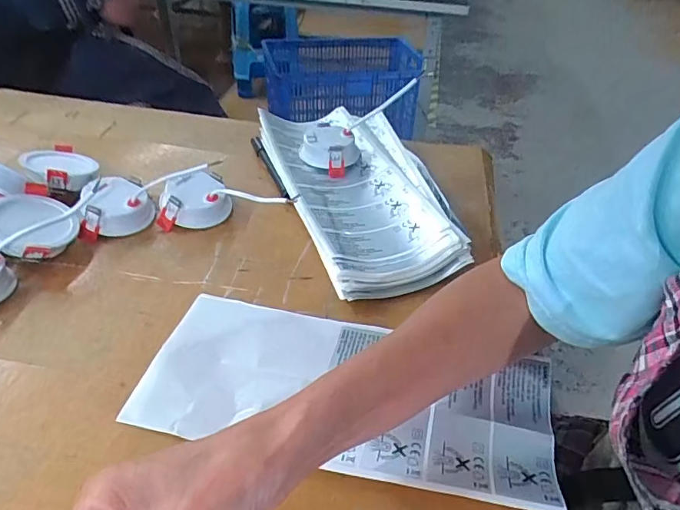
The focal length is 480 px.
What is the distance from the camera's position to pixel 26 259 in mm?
450

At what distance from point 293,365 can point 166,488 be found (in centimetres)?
17.0

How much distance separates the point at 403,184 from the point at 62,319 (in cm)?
34.7

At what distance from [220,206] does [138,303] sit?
133mm

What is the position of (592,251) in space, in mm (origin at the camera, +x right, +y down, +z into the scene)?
(149, -2, 280)

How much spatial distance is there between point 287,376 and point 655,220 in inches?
10.30

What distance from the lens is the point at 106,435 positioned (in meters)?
0.33

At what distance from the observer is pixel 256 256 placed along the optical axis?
18.68 inches

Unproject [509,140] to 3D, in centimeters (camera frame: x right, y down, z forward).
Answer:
(93.0, -62.7, 260.3)

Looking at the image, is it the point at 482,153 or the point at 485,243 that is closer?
the point at 485,243

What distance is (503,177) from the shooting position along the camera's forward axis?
222.9 cm

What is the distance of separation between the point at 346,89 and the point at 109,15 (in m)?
1.33

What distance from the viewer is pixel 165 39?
2.05 meters

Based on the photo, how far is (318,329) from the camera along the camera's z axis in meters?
0.41

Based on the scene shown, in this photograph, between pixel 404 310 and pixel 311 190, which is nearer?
pixel 404 310

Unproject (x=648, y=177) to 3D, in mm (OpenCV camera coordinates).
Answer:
(158, -40, 242)

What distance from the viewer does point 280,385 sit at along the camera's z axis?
363 millimetres

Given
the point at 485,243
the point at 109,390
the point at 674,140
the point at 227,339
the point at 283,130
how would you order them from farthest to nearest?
the point at 283,130, the point at 485,243, the point at 227,339, the point at 109,390, the point at 674,140

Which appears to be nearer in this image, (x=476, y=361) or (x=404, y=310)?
(x=476, y=361)

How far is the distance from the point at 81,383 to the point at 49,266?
0.499ft

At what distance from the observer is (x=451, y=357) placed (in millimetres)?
302

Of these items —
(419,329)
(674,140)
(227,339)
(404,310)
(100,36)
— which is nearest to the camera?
(674,140)

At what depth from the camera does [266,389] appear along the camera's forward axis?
1.180 feet
